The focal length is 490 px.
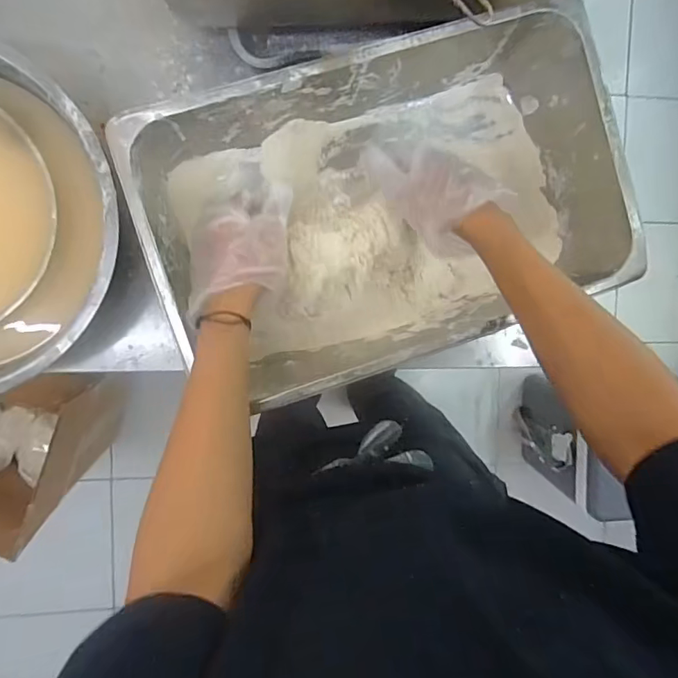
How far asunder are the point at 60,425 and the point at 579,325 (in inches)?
36.33

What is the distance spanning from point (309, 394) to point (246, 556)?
17.3 cm

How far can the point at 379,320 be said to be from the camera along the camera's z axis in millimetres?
614

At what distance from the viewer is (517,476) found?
5.383 ft

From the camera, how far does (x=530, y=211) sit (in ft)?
2.185

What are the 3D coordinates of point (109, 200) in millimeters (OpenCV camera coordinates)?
(-236, -143, 489)

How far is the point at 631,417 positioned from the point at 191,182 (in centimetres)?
53.4

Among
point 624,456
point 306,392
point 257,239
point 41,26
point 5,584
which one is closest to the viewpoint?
point 624,456

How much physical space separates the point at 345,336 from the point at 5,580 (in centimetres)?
158.5

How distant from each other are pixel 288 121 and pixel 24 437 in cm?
101.3

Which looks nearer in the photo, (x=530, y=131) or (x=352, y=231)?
(x=352, y=231)

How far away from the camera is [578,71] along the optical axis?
529 mm

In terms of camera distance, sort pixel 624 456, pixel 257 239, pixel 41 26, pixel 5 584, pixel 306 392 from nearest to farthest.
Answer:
1. pixel 624 456
2. pixel 257 239
3. pixel 306 392
4. pixel 41 26
5. pixel 5 584

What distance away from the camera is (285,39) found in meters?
0.600

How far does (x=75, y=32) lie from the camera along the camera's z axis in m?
0.597

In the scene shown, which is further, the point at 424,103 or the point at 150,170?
the point at 424,103

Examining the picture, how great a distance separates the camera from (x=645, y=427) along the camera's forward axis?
386 mm

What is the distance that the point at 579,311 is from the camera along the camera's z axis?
17.02 inches

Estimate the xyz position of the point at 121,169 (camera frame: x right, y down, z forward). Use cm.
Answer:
(-21.8, -17.0, 47.5)

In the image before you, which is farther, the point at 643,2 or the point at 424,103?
the point at 643,2

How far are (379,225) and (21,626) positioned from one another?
178.6cm

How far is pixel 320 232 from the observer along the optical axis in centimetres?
56.7

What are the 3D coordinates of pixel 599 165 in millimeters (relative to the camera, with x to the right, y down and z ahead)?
(304, -204, 559)
